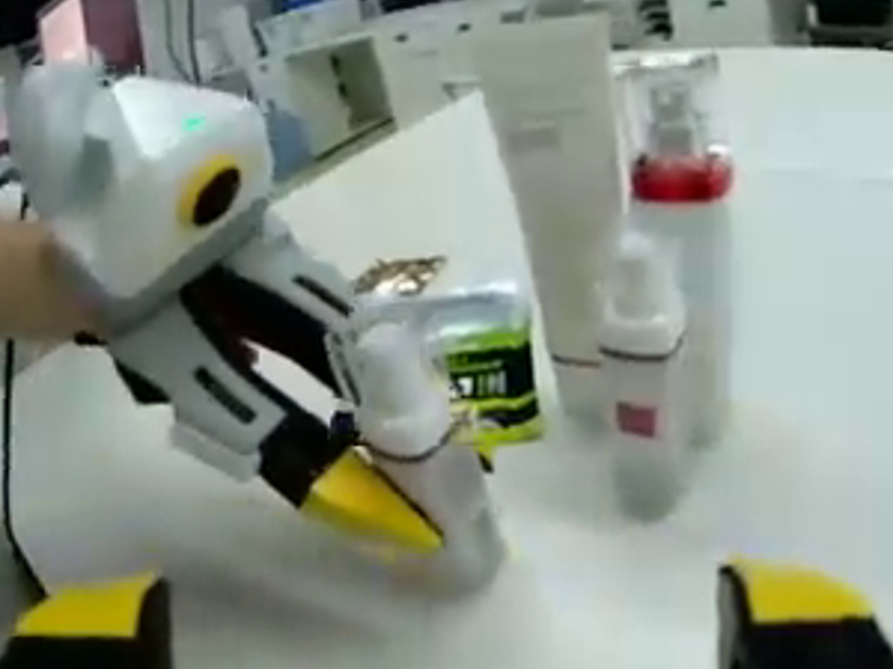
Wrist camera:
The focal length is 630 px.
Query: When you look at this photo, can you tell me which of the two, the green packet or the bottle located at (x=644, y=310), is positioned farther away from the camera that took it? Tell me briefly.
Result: The green packet is the more distant one.
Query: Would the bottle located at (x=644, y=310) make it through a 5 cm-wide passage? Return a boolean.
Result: true
